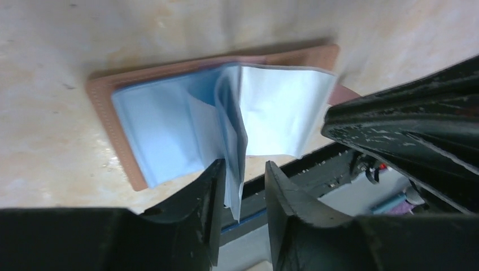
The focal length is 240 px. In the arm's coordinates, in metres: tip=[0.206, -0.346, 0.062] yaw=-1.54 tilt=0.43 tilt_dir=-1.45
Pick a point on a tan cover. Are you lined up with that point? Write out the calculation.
Tan cover: pixel (316, 56)
Going straight down, the gripper lands at: (215, 116)
Offset right in the image ≈ 0.078 m
Offset up in the image ≈ 0.033 m
Image right, in the arm's axes = (cos(yaw), sin(yaw)) = (cos(-1.54), sin(-1.54)) = (0.031, -1.000)
Image up, in the arm's axes = (-sin(yaw), cos(yaw)) = (1.000, 0.031)
Move = offset right × image right + offset up × image up = 0.078 × (0.031, -1.000) + 0.033 × (1.000, 0.031) = (0.035, -0.077) m
Target = tip + move = (0.206, -0.346) + (0.035, -0.077) = (0.241, -0.423) m
Length of the move = √(0.035² + (-0.077)²) = 0.085 m
Lined up (within 0.02 m)? 0.085 ≥ 0.02, so no
